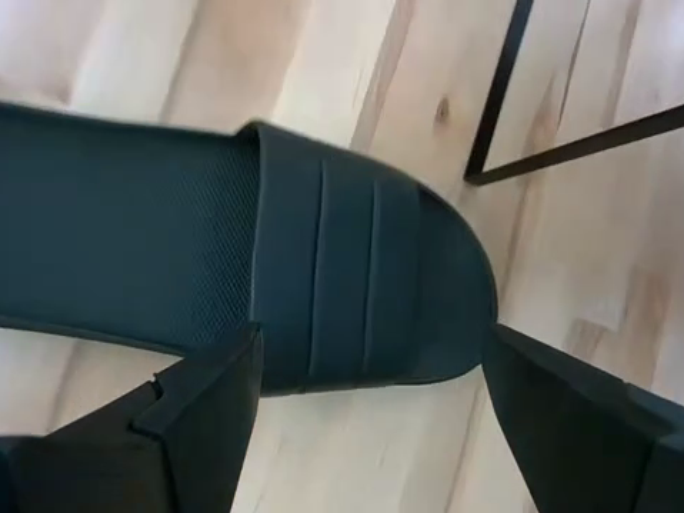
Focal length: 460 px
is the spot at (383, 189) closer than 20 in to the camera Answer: yes
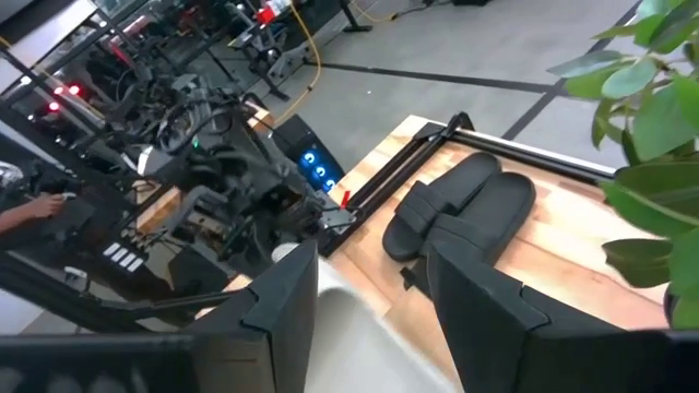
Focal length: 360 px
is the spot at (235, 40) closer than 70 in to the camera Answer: no
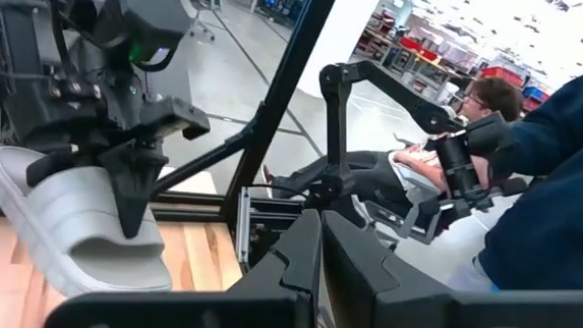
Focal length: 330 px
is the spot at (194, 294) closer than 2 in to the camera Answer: yes
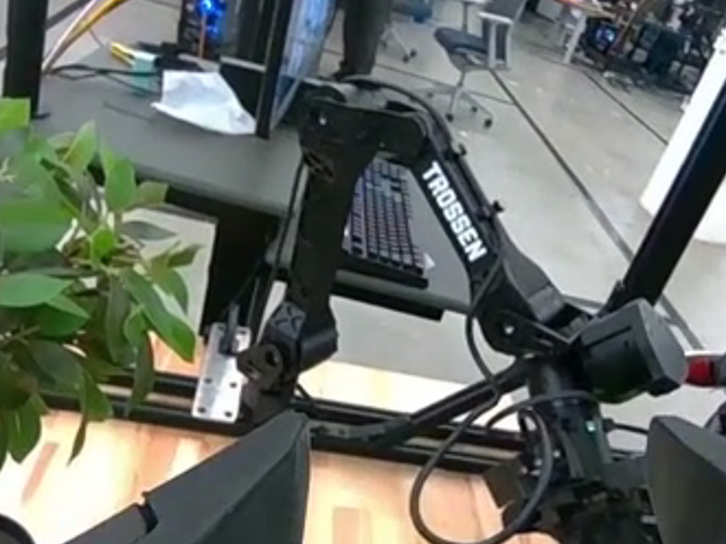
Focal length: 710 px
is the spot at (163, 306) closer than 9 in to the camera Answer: no
